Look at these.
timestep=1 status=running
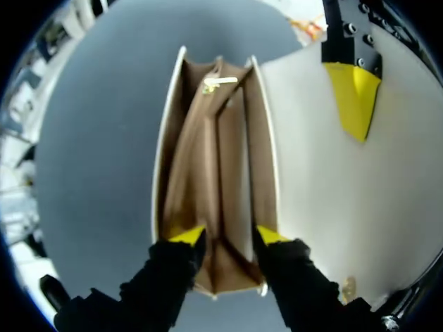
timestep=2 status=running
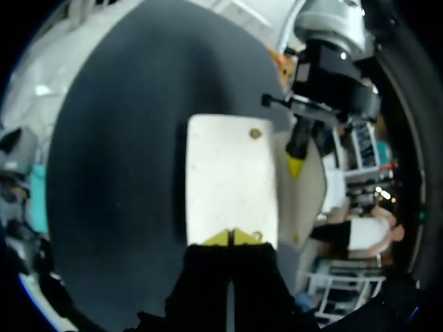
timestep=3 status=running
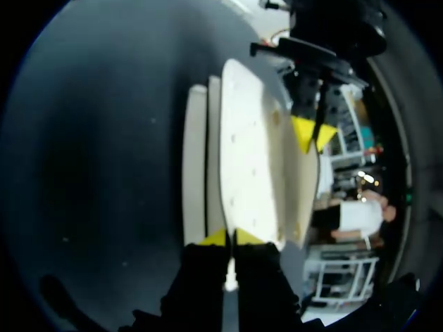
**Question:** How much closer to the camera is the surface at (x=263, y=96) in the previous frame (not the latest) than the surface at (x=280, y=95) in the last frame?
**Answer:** 315 millimetres.

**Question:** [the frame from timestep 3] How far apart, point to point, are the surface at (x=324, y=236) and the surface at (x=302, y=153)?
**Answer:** 3727 millimetres.

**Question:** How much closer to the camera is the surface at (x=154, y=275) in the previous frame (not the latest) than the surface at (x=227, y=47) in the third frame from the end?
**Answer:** 71 millimetres.

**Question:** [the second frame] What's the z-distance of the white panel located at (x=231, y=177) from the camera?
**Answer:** 201 millimetres.

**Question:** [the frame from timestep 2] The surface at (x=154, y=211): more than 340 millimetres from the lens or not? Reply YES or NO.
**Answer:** NO.

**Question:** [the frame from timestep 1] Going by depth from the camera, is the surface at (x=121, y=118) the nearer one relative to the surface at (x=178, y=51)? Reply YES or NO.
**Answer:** YES.

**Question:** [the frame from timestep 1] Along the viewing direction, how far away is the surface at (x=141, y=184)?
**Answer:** 175 millimetres.

